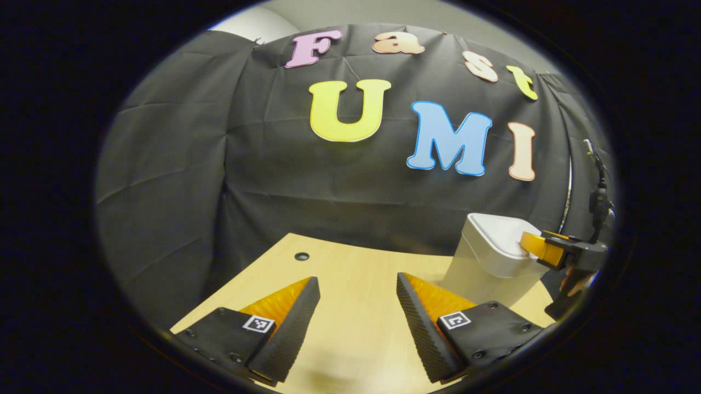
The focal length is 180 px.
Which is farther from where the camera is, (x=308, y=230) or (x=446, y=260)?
(x=308, y=230)

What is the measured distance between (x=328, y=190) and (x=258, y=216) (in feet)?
1.52

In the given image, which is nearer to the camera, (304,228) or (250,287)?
(250,287)

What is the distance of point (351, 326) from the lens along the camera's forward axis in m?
0.32

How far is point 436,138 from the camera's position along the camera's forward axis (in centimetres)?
62.0

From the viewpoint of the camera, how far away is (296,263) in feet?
1.86

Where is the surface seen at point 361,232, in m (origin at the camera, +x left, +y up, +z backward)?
(-0.043, -0.165, -0.797)

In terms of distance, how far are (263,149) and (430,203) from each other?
2.747ft

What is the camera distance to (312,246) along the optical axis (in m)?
0.69

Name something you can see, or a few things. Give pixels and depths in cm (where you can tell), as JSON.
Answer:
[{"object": "wooden table", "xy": [351, 273], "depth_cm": 54.5}, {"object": "bin", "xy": [482, 273], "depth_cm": 23.8}, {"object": "cable", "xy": [597, 192]}]

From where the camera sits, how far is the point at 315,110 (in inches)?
26.22

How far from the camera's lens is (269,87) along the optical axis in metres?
0.66

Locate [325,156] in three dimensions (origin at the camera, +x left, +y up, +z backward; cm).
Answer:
(11.2, 21.9, -71.9)

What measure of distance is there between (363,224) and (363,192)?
0.17 metres

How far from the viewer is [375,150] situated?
0.68 metres

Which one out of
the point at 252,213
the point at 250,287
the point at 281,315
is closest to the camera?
the point at 281,315

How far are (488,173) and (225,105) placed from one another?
1.42m

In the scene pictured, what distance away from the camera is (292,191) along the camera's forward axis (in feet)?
2.60
